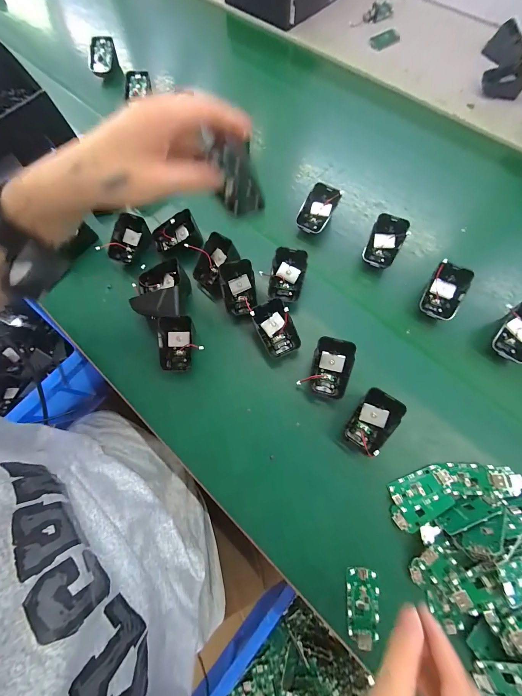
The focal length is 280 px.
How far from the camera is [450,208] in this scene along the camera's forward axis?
50.4 cm

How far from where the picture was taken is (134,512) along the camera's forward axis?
0.312 metres

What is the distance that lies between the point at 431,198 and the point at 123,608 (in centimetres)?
72.2

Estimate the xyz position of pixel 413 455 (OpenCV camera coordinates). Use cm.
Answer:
(17.5, 12.3, 31.5)

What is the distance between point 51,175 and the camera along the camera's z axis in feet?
0.684

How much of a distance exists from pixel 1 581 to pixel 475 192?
738 mm

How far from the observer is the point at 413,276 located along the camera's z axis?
38.0 centimetres

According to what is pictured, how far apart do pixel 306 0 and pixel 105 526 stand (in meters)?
0.977

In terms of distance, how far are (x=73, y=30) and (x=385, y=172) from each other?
1490 mm

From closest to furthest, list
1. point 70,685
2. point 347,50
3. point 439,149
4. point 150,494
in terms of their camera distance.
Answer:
point 70,685
point 150,494
point 439,149
point 347,50

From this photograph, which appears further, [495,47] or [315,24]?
[315,24]

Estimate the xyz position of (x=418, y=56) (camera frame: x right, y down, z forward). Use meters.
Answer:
(0.311, -0.577, 0.549)

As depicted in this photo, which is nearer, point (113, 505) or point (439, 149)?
point (113, 505)

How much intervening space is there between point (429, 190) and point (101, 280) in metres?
0.603

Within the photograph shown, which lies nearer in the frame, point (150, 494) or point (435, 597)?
point (435, 597)

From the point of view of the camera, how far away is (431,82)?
0.526 meters

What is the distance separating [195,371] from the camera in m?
0.361

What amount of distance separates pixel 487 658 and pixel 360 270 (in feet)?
1.413

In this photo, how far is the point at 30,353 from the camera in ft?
1.751

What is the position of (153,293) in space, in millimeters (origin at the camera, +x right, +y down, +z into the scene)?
(-137, -69, 352)

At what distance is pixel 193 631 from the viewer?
331 mm

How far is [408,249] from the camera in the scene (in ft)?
1.283

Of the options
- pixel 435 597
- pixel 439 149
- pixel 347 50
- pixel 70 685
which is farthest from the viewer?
pixel 347 50
